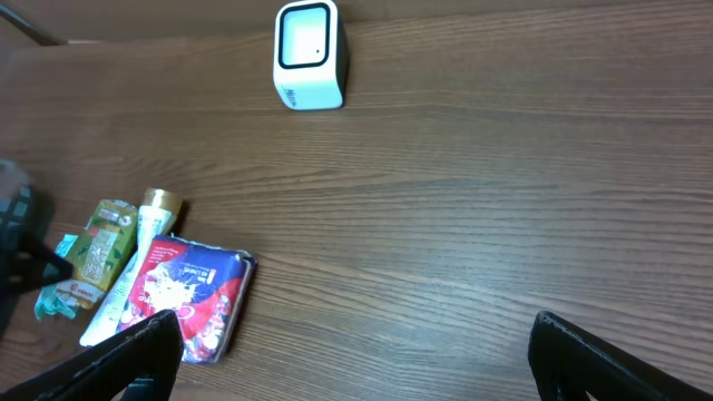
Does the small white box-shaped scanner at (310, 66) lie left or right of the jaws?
left
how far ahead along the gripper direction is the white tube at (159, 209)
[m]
0.346 m
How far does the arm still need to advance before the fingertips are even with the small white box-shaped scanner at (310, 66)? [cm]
42.0 cm
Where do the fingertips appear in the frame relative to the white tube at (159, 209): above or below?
below
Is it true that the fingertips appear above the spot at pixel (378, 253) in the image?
no
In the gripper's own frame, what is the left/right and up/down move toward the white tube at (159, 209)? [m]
left 0.254 m, down 0.136 m
